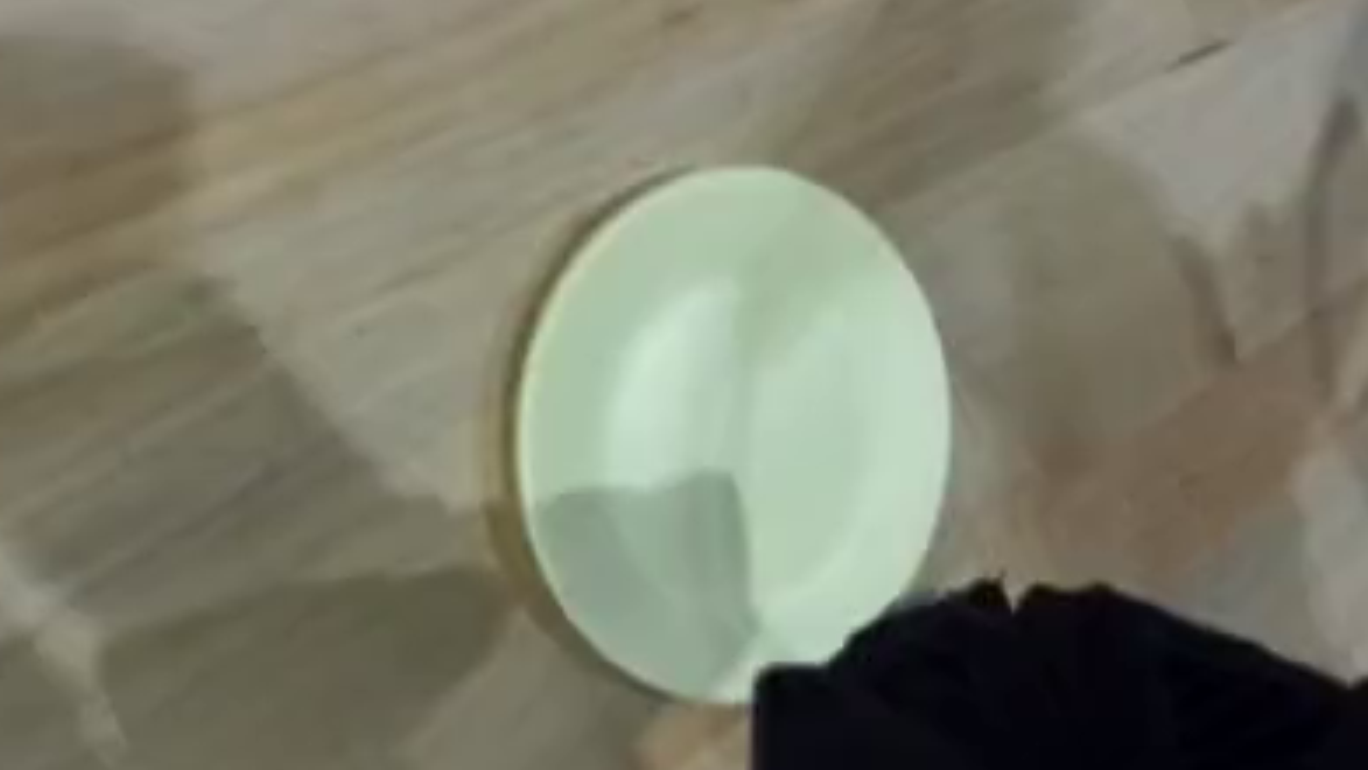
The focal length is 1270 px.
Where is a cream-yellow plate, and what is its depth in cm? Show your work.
Location: (736, 383)
Endpoints: (732, 169), (732, 701)
Apparent size = 701 − 169 = 532 px
Physical size ≈ 11.4 cm
Distance from the camera = focal length × physical size / apparent size = 1270 × 11.4 / 532 = 27.2 cm
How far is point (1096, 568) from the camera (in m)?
0.361
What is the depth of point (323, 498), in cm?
23.2
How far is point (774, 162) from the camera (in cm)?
28.2
